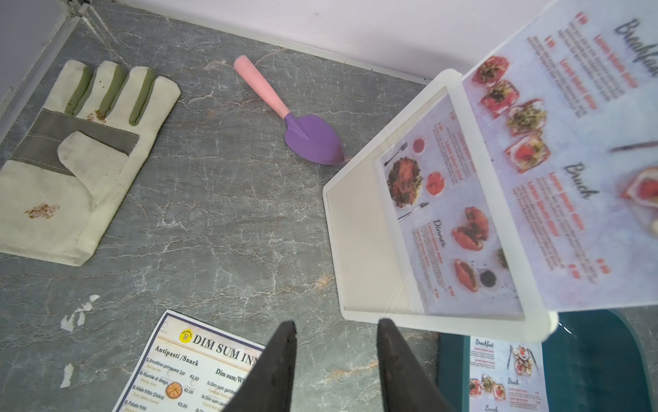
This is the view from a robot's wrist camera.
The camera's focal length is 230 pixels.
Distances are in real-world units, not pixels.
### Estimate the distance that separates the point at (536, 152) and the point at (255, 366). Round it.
6 inches.

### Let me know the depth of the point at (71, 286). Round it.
10 inches.

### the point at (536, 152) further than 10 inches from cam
Nope.

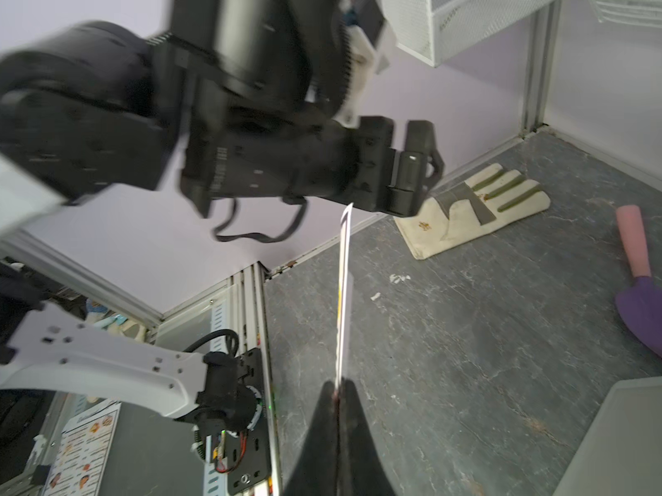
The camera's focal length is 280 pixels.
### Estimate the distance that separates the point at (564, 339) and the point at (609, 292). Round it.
4 inches.

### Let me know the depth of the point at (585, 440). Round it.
12 inches.

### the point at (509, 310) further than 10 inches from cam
Yep.

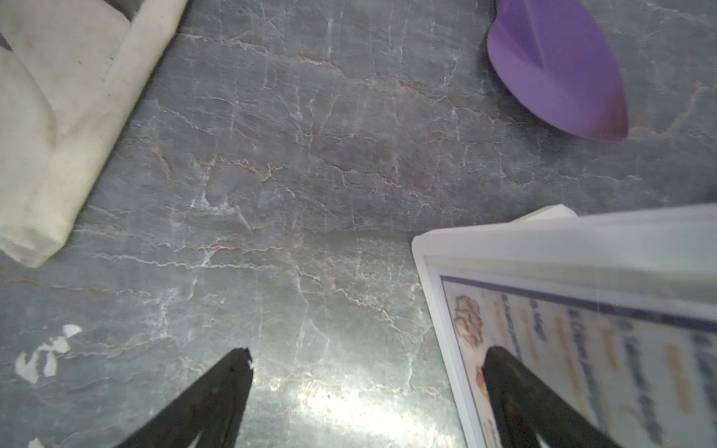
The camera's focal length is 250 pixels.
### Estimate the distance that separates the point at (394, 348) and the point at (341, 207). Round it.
3 inches.

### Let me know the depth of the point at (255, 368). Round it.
6 inches.

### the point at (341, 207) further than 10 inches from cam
Nope.

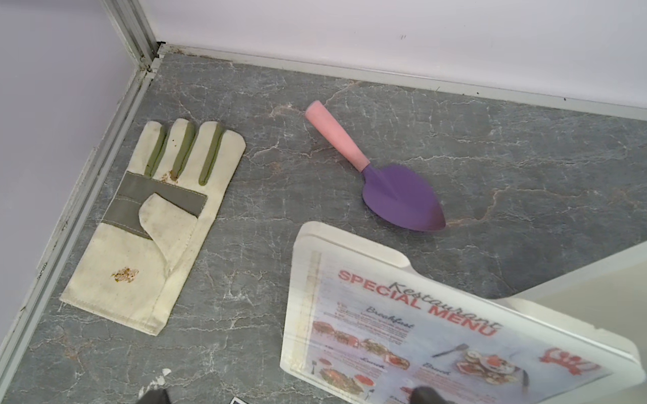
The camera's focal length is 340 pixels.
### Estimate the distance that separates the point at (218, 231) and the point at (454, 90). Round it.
15 inches.

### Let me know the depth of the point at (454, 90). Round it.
20 inches.

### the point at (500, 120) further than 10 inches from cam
Yep.

